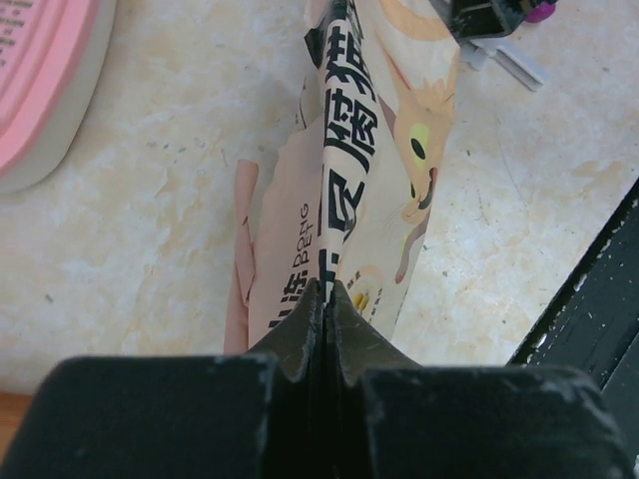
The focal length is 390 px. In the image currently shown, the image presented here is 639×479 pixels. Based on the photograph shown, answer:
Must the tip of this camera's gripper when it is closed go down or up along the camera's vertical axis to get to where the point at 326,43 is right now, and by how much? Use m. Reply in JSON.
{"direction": "up", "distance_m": 0.095}

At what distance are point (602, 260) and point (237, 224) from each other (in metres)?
0.316

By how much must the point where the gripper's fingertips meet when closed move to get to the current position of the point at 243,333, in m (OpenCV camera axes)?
(-0.063, 0.052, 0.146)

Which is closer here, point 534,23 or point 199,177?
point 199,177

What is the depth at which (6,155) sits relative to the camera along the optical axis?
0.736 ft

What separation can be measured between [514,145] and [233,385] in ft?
1.234

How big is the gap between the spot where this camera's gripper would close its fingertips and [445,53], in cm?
14.9

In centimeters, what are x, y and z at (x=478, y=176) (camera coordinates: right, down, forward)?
(13.5, -5.6, 34.1)

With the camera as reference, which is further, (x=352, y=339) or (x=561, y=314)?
(x=561, y=314)

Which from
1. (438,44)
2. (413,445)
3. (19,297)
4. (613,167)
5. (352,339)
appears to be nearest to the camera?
(413,445)

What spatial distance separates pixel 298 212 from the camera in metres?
0.172

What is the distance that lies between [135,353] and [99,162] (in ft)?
0.506

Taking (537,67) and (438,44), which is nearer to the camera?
(438,44)

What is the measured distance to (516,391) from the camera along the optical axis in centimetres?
3.2

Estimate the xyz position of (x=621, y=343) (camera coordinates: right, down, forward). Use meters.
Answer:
(0.250, 0.087, 0.325)

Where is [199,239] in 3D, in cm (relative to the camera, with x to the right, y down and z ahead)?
(-9.9, 0.0, 30.8)

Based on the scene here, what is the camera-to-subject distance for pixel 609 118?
14.31 inches

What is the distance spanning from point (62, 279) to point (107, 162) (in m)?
0.098

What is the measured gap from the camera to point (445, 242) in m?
0.328

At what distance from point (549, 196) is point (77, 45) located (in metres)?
0.379

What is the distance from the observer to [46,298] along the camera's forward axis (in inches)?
11.42

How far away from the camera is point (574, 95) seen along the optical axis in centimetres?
36.4

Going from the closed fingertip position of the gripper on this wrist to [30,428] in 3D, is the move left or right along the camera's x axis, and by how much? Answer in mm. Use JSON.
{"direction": "left", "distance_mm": 25}

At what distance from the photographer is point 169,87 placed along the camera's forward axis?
1.069ft

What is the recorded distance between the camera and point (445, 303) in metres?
0.320

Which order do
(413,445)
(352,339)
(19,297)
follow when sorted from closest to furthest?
1. (413,445)
2. (352,339)
3. (19,297)

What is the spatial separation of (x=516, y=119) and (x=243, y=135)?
24.6 cm
